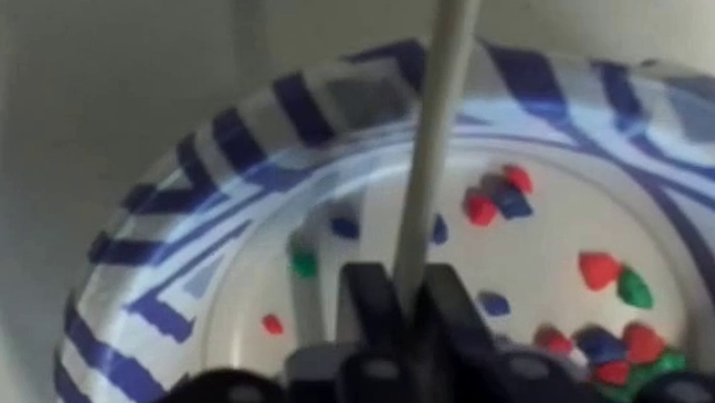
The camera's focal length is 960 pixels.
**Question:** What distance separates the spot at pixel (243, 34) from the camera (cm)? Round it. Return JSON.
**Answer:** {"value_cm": 18}

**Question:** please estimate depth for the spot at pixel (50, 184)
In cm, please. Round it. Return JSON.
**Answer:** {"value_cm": 19}

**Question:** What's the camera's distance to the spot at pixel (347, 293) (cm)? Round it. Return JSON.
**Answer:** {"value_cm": 16}

